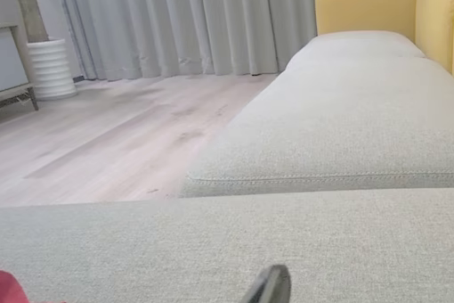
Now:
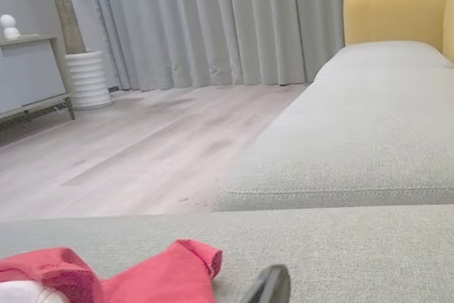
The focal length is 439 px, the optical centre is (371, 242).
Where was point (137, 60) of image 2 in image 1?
[103, 49]
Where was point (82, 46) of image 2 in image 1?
[44, 34]
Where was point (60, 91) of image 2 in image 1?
[23, 81]
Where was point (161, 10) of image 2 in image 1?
out of view
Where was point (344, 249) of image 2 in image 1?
[308, 230]
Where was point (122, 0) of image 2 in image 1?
out of view
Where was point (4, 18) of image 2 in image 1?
out of view
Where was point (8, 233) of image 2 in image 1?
out of view
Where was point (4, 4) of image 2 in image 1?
out of view
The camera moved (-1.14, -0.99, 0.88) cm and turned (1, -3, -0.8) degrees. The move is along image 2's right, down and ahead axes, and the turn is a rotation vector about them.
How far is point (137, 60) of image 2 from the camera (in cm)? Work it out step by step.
In image 1: (103, 49)
Lens distortion: small
Without the rotation = (103, 49) rotated by (-1, 3, 0.8) degrees = (138, 60)
Shift in x = 138 − 137 = 1 px, too small to triangulate
Depth by eye ≈ 360.0 cm
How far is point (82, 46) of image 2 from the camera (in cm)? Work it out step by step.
In image 1: (44, 34)
Lens distortion: too large to triangulate
Depth by eye ≈ 306.0 cm
